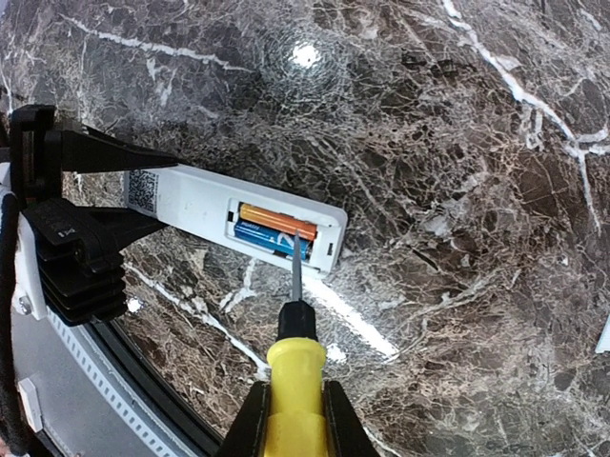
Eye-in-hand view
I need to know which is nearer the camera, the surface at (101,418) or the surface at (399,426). the surface at (399,426)
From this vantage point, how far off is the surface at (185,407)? 25.2 centimetres
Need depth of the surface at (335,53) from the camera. 16.1 centimetres
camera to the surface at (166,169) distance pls 18.3 centimetres
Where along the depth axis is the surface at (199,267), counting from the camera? 21.5 centimetres
